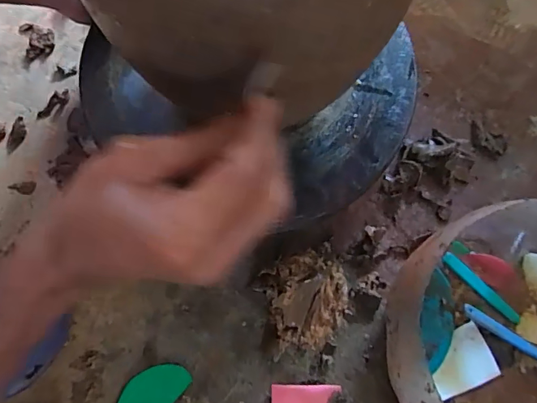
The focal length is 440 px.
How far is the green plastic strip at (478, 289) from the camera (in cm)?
46.2
